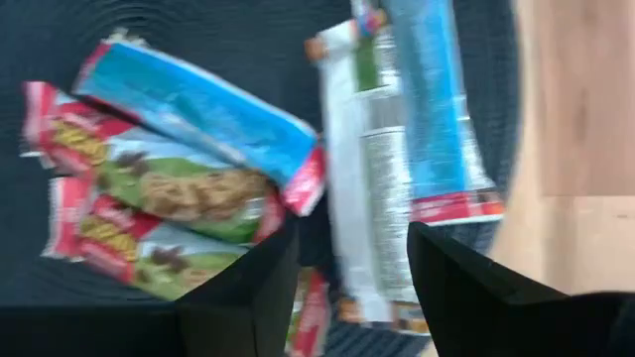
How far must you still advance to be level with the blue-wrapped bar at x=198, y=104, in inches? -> 1.7 inches forward.
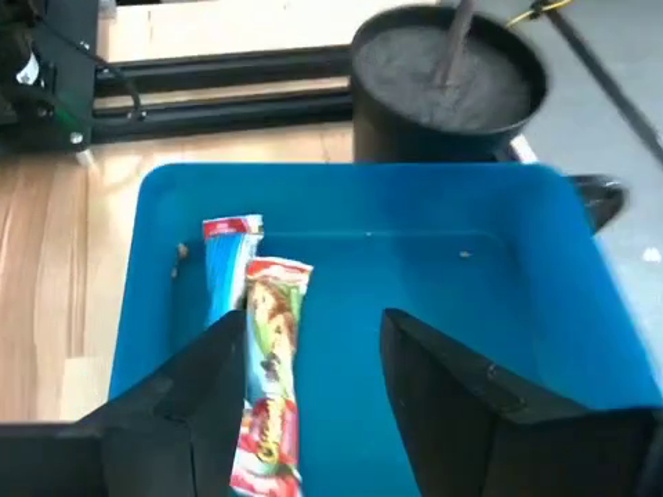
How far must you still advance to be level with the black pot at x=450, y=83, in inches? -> 7.5 inches forward.
